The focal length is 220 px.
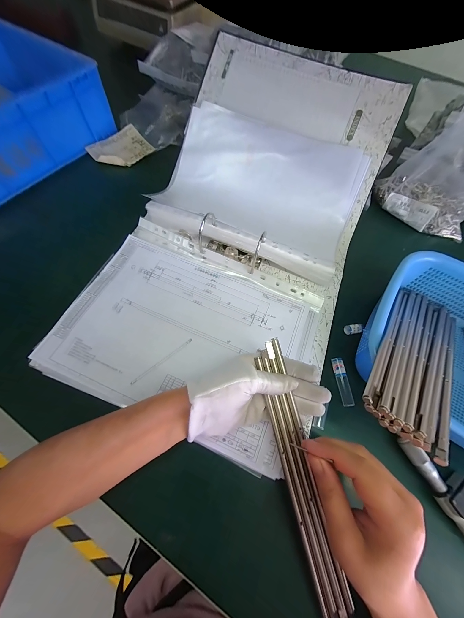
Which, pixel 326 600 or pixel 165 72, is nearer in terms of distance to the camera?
pixel 326 600

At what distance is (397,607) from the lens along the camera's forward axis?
0.15 metres

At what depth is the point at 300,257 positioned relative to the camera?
1.044 ft

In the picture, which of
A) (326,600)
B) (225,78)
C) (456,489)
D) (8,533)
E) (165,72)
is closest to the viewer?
(8,533)

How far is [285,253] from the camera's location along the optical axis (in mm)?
319

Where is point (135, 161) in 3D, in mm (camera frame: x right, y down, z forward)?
(-189, -289, 425)

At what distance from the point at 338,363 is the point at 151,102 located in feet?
2.07

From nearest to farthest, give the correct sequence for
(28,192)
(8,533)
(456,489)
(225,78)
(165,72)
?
(8,533) → (456,489) → (28,192) → (225,78) → (165,72)

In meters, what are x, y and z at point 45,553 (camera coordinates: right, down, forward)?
(-0.549, 0.719, 0.639)

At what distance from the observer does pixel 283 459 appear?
0.712 feet

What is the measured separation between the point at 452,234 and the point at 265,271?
0.35m

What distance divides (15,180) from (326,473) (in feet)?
1.98

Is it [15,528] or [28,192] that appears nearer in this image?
[15,528]

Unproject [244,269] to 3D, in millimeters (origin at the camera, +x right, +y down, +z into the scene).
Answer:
(18, -59, 326)

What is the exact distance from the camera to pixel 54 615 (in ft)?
1.99

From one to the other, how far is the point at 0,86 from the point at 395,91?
0.75 m

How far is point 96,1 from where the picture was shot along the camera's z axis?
0.53 metres

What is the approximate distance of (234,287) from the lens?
1.058ft

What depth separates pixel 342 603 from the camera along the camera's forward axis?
7.62 inches

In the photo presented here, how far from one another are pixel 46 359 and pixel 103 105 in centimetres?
46.6

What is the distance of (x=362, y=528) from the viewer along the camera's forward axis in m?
0.16

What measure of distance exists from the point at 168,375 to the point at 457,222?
528mm

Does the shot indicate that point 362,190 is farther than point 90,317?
Yes
